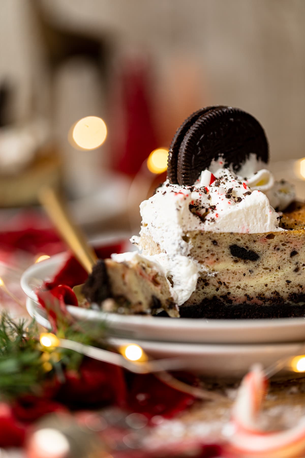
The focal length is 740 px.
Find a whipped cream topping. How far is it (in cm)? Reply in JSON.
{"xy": [207, 215], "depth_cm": 31.4}
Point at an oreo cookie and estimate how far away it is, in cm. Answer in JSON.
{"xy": [214, 142], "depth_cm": 33.7}
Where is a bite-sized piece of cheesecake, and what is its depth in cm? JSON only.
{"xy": [130, 287], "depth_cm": 29.2}
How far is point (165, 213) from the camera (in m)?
0.31
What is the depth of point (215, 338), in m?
0.27
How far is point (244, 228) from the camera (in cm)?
31.5
